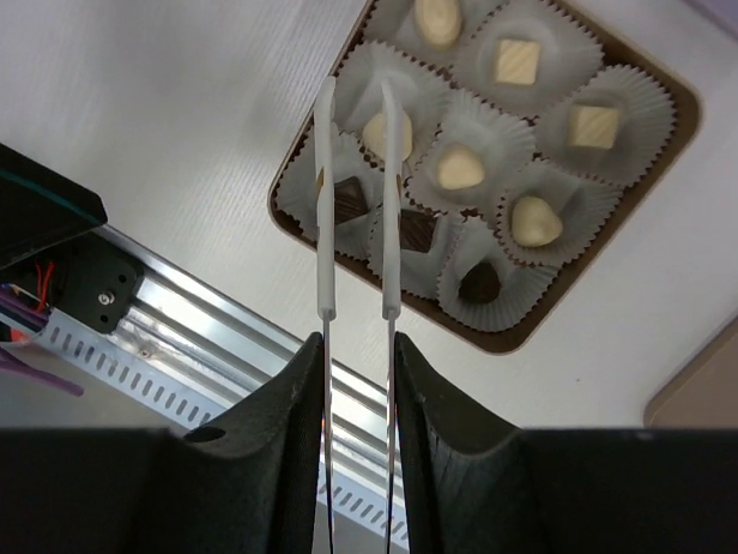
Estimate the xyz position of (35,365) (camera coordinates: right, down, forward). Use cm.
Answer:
(-28.9, 7.6, 39.9)

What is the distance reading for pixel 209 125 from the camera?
32.3 centimetres

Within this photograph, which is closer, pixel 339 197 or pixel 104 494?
pixel 104 494

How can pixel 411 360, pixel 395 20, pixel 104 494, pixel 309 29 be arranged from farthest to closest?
pixel 309 29 > pixel 395 20 > pixel 411 360 > pixel 104 494

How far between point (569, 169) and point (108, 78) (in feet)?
1.023

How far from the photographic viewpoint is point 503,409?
1.235 feet

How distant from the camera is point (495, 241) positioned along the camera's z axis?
0.304 metres

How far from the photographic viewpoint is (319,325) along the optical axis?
14.40 inches

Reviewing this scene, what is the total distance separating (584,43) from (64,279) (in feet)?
1.301

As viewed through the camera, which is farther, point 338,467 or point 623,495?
point 338,467

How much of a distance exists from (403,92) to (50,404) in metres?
0.399

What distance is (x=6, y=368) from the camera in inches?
15.41

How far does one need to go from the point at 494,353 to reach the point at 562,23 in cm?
19.6

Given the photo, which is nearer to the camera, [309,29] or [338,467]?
[309,29]

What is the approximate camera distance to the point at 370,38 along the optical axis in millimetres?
274

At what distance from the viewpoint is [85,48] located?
0.312 metres

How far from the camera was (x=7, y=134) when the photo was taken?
33.6 centimetres

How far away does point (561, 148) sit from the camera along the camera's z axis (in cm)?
28.9

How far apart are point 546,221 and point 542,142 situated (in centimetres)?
5.0

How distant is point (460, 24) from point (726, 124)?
0.181 meters

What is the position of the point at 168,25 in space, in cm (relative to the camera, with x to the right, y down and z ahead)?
(-13.2, -16.5, 30.3)

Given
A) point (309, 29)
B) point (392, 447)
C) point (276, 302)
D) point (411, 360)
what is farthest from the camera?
point (392, 447)

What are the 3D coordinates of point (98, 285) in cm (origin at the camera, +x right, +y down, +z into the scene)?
(-21.0, 0.7, 36.0)
